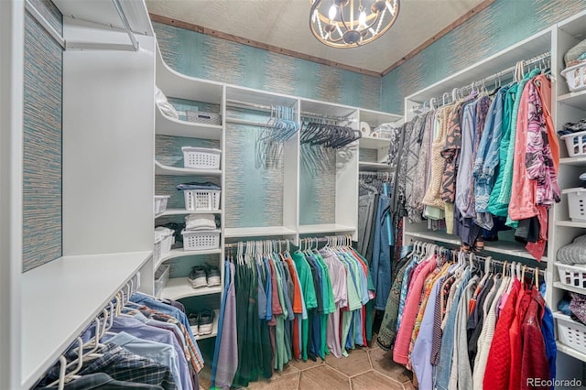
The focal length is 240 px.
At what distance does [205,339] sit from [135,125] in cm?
170

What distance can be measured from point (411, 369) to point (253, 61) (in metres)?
2.74

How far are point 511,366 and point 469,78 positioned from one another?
1705 millimetres

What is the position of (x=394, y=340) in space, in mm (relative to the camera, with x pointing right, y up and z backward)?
(750, -1076, -1799)

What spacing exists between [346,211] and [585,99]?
1.60m

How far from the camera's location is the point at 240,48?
2201 mm

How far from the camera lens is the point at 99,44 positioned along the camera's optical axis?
1.00 m

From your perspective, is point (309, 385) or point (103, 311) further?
point (309, 385)

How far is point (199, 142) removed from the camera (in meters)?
2.02

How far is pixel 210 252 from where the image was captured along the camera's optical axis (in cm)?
173

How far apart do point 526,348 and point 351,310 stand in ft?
3.66

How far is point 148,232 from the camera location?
1.14m

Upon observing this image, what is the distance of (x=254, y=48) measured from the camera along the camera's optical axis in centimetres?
225

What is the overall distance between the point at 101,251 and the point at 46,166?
1.32 feet

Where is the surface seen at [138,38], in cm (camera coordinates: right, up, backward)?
(-73, 74, -114)

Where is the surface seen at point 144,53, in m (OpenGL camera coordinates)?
(-0.70, 0.67, -1.15)

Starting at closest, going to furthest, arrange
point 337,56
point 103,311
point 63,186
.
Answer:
point 103,311, point 63,186, point 337,56

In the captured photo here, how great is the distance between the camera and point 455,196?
145cm

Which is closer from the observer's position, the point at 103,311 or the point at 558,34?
the point at 103,311

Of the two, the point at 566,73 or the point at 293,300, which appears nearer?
the point at 566,73

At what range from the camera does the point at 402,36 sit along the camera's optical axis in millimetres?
2146

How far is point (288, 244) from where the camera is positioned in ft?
6.82

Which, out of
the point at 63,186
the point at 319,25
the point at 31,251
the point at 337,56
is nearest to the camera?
the point at 31,251
